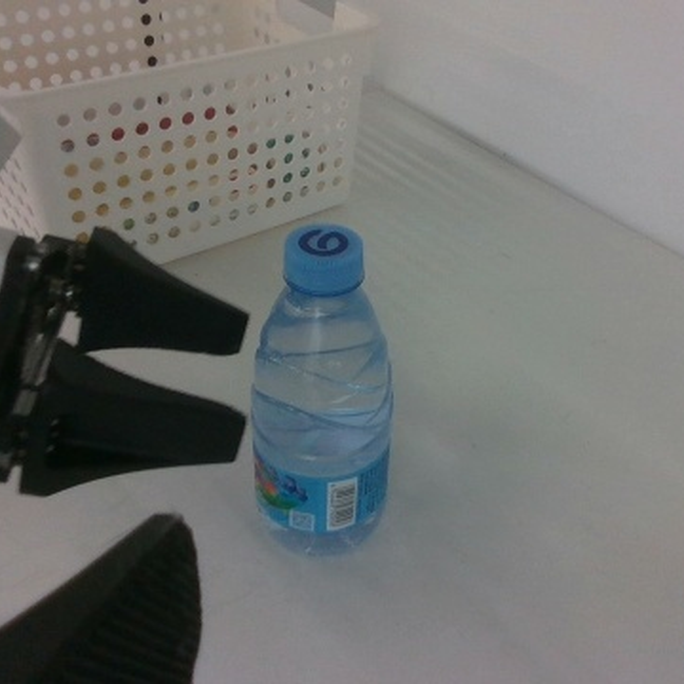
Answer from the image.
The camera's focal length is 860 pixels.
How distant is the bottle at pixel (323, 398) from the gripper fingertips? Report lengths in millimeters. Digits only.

236

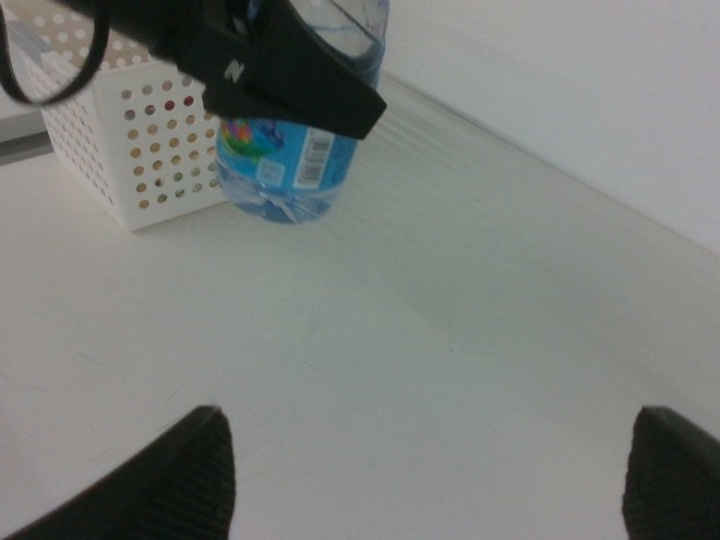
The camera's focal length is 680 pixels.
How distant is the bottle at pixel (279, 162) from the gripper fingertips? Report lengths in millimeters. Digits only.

203

